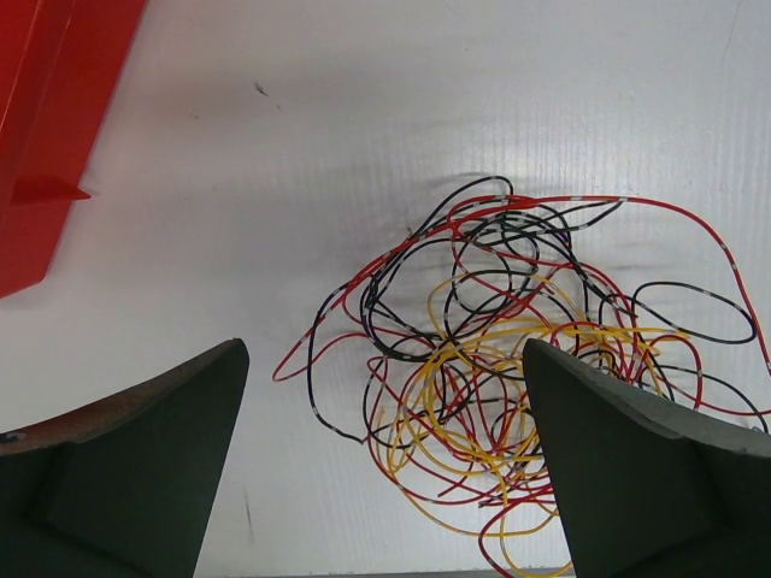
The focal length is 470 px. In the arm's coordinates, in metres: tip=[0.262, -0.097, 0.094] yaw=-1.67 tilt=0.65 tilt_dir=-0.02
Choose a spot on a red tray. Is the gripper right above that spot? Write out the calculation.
Red tray: at (63, 47)
Going straight down, the gripper lands at: (378, 294)
Error right in the image ≈ -0.107 m
Error up in the image ≈ 0.100 m
Image right, in the arm's axes = (cos(yaw), sin(yaw)) = (cos(-1.67), sin(-1.67)) = (-0.099, -0.995)
Image up, in the arm's axes = (-sin(yaw), cos(yaw)) = (0.995, -0.099)
Move = error right × image right + error up × image up = -0.107 × (-0.099, -0.995) + 0.100 × (0.995, -0.099) = (0.110, 0.097) m
New position = tip + move = (0.262, -0.097) + (0.110, 0.097) = (0.372, 0.000) m
Length of the move = √(0.110² + 0.097²) = 0.147 m
Lined up (within 0.02 m)? 0.147 ≥ 0.02, so no
